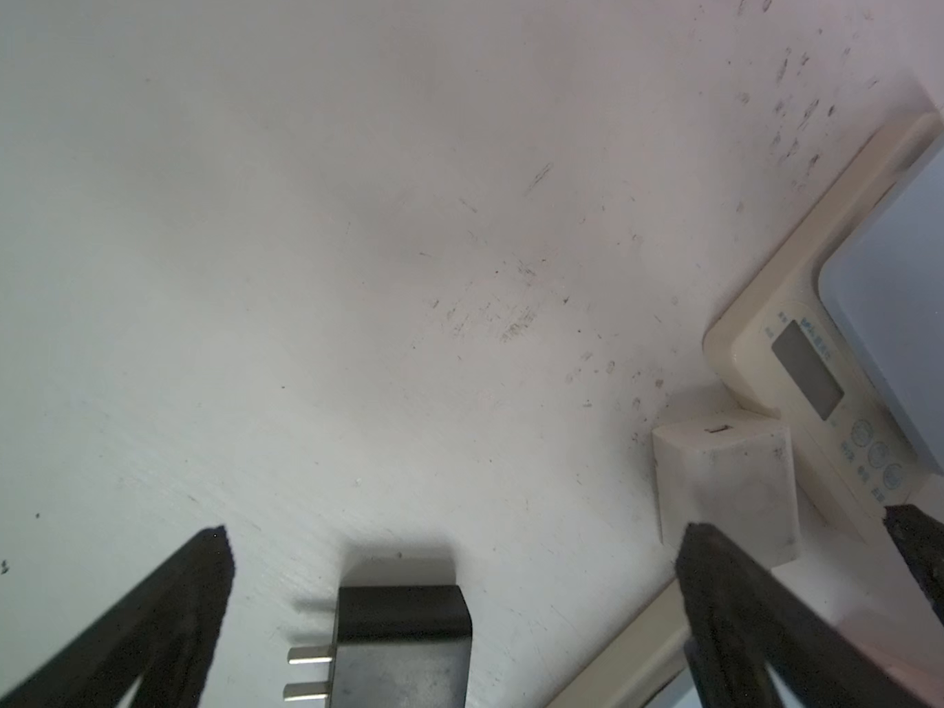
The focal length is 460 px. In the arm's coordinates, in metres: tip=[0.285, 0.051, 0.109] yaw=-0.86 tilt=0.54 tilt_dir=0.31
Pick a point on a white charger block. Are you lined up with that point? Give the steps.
White charger block: at (725, 477)
Where the gripper would land: (403, 425)
Gap right in the image ≈ 0.134 m
Gap up in the image ≈ -0.022 m
Image right, in the arm's axes = (cos(yaw), sin(yaw)) = (cos(-0.86), sin(-0.86)) = (0.652, -0.758)
Image up, in the arm's axes = (-sin(yaw), cos(yaw)) = (0.758, 0.652)
Move = gap right × image right + gap up × image up = 0.134 × (0.652, -0.758) + (-0.022) × (0.758, 0.652) = (0.071, -0.116) m
Goal = tip + move = (0.285, 0.051) + (0.071, -0.116) = (0.356, -0.065) m
Distance to move = √(0.071² + (-0.116)²) = 0.136 m
Lined up (within 0.02 m)? 0.136 ≥ 0.02, so no
